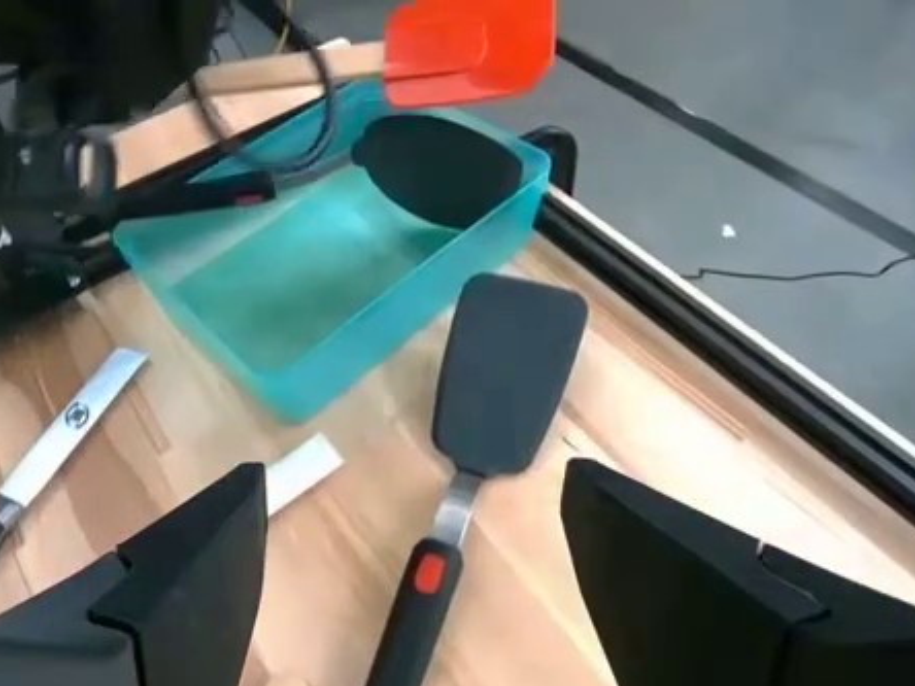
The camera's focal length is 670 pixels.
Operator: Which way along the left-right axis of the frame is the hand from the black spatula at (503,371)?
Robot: Left.
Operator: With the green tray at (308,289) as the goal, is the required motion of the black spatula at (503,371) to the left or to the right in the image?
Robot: Left.
